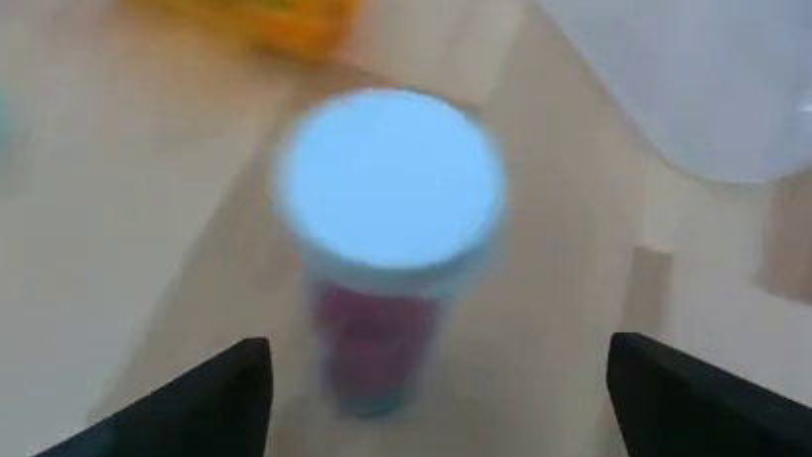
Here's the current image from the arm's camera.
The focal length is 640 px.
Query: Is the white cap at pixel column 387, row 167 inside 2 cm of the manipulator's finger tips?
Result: no
